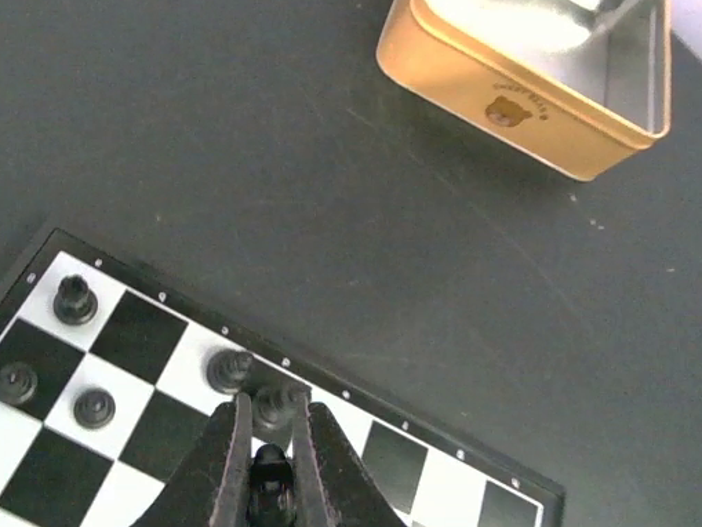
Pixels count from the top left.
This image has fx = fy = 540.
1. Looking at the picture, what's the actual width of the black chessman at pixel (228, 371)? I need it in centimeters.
Around 1.8 cm
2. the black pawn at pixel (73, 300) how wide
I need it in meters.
Around 0.017 m
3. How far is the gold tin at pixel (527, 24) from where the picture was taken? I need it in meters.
Around 0.426 m
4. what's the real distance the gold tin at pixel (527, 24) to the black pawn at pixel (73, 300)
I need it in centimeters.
Around 40.7 cm
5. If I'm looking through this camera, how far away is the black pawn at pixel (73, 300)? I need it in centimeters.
Around 20.3 cm
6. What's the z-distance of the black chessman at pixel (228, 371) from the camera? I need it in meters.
Around 0.226 m
